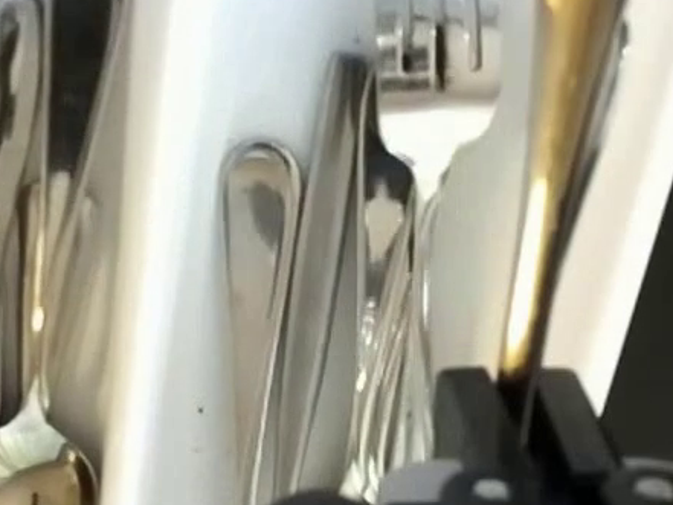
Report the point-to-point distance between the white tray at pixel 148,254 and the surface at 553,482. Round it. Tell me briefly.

That's roughly 11 centimetres.

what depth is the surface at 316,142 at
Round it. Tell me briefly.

Looks like 25 centimetres.

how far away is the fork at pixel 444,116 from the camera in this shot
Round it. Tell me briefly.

It's roughly 24 centimetres from the lens.

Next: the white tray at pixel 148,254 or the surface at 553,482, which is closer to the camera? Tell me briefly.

The surface at 553,482 is nearer the lens.

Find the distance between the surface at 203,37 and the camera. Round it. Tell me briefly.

Around 24 centimetres.

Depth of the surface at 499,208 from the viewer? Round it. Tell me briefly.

Approximately 26 centimetres.

